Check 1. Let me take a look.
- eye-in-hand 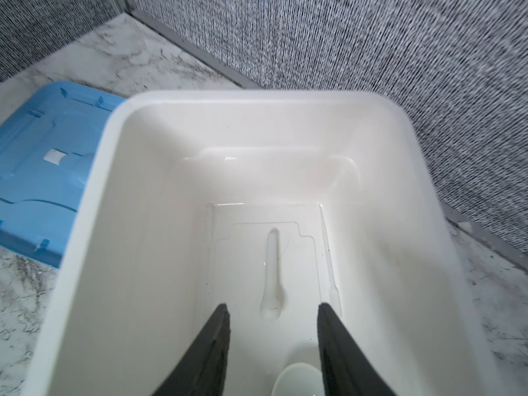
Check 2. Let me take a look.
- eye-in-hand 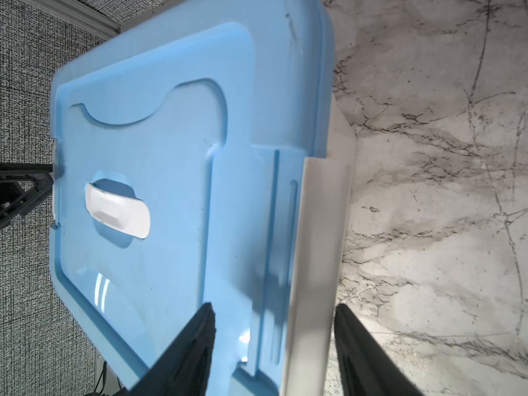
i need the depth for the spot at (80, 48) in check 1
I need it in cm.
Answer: 45.0 centimeters
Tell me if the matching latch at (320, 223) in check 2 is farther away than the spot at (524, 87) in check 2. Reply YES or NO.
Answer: NO
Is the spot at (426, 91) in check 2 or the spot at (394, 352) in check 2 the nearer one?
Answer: the spot at (426, 91) in check 2
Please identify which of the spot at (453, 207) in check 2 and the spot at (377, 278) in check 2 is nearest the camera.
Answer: the spot at (453, 207) in check 2
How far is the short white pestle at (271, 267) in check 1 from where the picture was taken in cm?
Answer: 29.7 centimeters
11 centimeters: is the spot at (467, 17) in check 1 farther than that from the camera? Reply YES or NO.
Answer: YES
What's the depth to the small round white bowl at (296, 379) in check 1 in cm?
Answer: 25.5 centimeters
